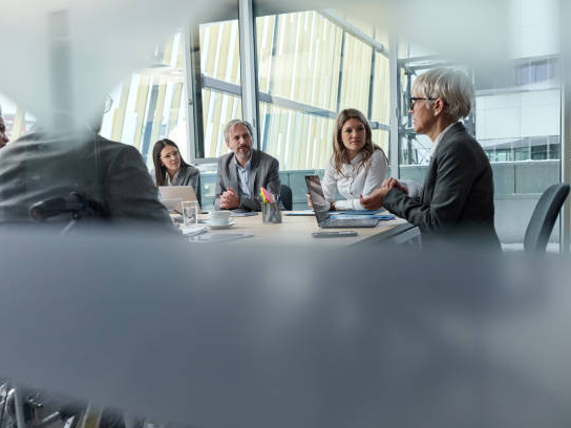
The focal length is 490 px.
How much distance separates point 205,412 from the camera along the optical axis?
0.42m

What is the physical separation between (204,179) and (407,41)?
7.38ft

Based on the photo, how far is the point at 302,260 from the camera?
409mm

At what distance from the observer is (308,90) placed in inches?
232

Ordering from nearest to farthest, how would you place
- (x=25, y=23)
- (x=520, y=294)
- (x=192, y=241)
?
(x=520, y=294), (x=192, y=241), (x=25, y=23)

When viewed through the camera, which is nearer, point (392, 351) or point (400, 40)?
point (392, 351)

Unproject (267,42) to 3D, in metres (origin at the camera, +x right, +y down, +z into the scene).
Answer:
(-0.22, -2.03, 5.84)

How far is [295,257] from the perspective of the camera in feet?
1.36

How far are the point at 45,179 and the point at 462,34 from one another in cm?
184

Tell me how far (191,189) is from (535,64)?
185 cm

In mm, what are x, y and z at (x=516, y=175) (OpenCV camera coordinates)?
(2123, -352, 4599)

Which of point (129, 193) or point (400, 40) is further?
point (400, 40)

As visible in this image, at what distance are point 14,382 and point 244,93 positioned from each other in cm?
543

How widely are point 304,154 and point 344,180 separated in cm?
258

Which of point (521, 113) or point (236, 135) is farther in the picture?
point (521, 113)

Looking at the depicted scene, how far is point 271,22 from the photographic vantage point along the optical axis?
578 cm

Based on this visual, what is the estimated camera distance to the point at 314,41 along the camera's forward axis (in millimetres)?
5800

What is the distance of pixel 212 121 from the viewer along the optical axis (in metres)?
4.72

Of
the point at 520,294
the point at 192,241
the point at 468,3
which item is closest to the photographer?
the point at 520,294

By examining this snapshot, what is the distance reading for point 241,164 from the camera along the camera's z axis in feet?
12.6

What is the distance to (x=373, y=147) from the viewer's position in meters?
3.42

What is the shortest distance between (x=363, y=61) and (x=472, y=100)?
365 centimetres

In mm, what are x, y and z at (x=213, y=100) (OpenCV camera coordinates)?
(-711, -1125, 4870)
